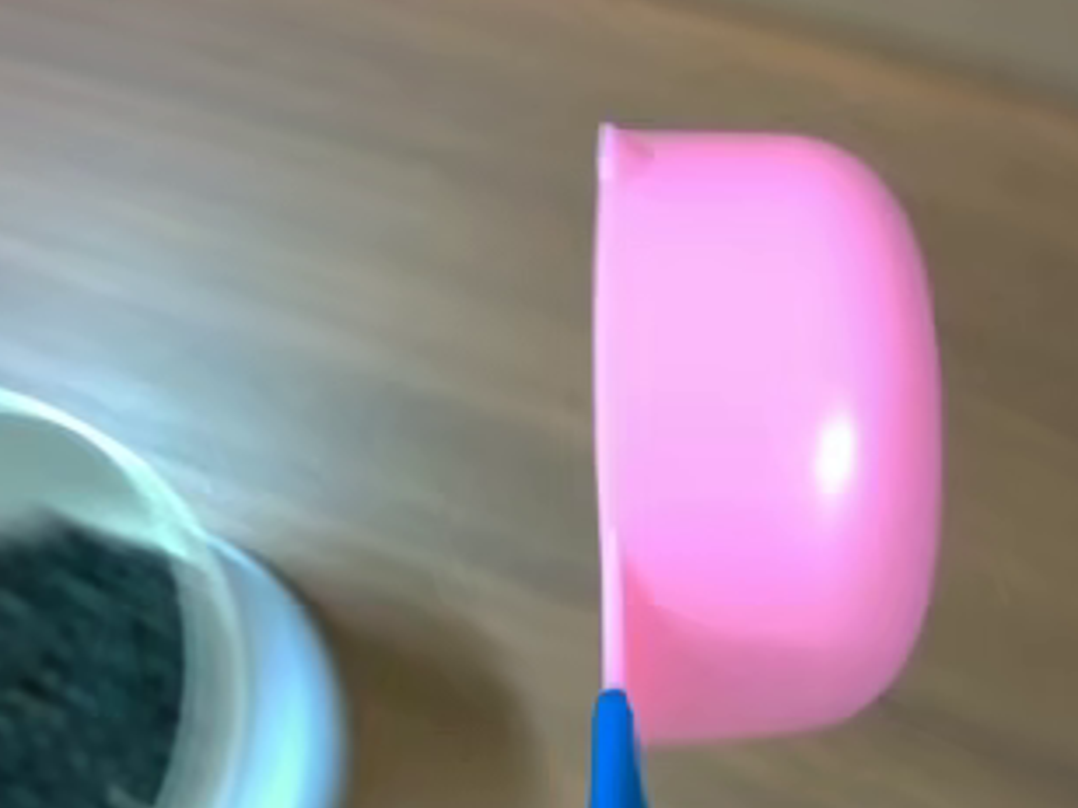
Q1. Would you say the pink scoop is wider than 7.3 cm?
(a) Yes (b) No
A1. (b)

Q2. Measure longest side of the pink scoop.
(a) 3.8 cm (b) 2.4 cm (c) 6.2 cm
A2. (c)

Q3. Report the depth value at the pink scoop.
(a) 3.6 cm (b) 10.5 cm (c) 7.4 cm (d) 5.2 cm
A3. (b)

